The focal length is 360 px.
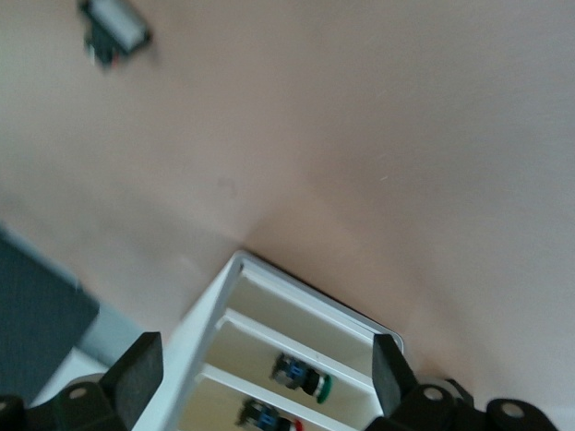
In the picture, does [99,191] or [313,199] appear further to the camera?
[99,191]

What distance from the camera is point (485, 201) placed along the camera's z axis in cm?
33.1

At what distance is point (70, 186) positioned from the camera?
1.616ft

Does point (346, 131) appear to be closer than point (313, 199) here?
Yes

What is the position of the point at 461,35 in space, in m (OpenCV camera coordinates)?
(0.120, -0.124, 0.245)

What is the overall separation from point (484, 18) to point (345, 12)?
0.302 ft

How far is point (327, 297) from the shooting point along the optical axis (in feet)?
1.67

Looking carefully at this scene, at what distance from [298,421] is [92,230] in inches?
16.18

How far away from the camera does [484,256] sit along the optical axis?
37.8 cm

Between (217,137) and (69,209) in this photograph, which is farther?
(69,209)

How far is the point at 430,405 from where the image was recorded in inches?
3.86

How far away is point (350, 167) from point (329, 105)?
0.07m

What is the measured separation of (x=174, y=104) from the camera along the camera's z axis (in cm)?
35.0

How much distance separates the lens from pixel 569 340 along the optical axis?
1.428 feet

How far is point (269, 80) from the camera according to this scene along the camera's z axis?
0.31 m

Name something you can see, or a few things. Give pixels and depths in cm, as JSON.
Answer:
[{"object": "red-capped button", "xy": [273, 420], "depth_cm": 42.5}, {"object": "cabinet", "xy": [209, 316], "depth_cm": 42.0}, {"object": "green-capped button", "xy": [305, 378], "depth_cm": 47.3}]

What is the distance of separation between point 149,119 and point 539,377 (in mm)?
625

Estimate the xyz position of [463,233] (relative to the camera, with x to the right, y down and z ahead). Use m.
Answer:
(0.181, 0.019, 0.365)
